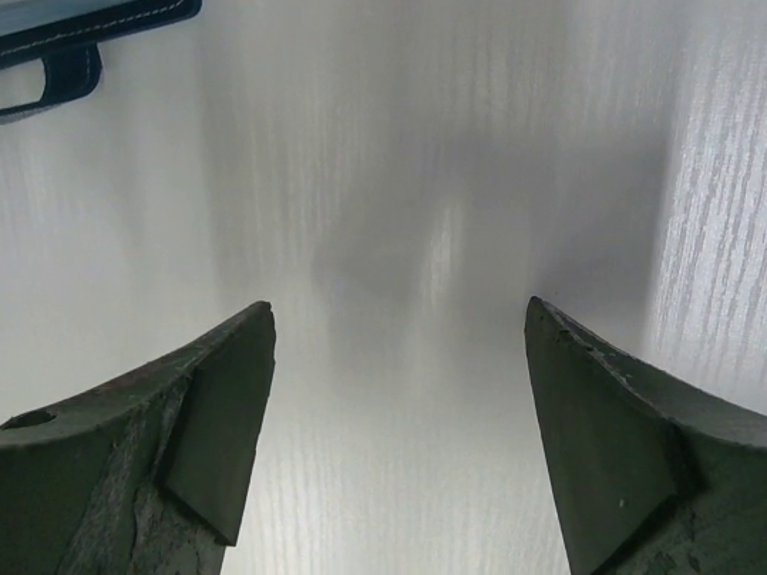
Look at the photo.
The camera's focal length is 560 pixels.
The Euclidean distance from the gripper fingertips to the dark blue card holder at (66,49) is 12.5 cm.
